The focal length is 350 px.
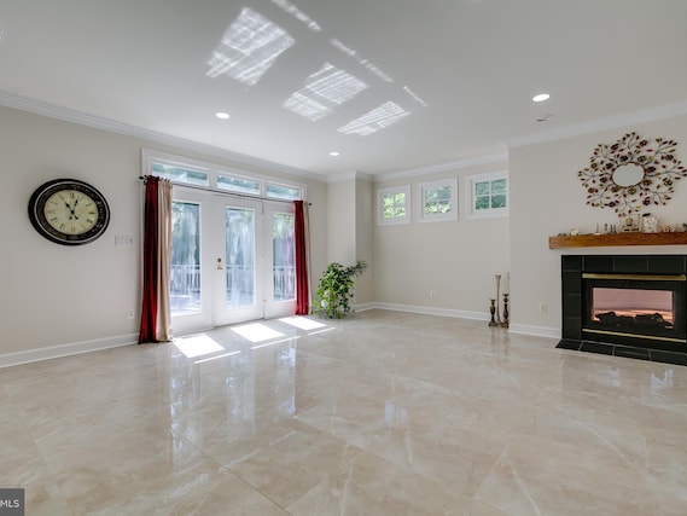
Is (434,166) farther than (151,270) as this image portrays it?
Yes

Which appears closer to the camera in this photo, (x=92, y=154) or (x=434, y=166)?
(x=92, y=154)

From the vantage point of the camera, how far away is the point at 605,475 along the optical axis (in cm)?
190

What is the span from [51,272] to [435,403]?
4207 millimetres

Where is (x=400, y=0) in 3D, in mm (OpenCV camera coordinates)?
(357, -1642, 2229)

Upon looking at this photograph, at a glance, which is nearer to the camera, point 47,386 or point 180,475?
point 180,475

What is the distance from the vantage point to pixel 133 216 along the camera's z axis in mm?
4370

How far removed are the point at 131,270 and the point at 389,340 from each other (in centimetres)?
352

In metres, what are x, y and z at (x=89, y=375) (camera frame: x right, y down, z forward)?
(-2.46, 1.13, 3.24)

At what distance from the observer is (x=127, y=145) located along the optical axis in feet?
14.1

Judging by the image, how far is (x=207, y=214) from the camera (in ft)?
16.8

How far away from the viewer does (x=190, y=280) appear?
4.93 meters

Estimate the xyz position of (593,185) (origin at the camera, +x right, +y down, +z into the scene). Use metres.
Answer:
(3.18, -0.93, 4.58)

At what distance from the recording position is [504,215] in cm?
581

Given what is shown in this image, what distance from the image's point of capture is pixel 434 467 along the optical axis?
1939 mm

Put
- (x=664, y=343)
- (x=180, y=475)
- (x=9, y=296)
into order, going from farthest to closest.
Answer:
(x=664, y=343), (x=9, y=296), (x=180, y=475)

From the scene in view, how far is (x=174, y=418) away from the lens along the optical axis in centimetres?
244

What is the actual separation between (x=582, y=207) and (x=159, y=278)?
560 cm

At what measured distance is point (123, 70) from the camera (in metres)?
2.93

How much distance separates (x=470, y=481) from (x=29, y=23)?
4.01 metres

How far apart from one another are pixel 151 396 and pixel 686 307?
5.63 meters

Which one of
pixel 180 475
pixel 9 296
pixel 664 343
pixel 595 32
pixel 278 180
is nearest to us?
pixel 180 475

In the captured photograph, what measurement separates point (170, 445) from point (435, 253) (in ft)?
17.7
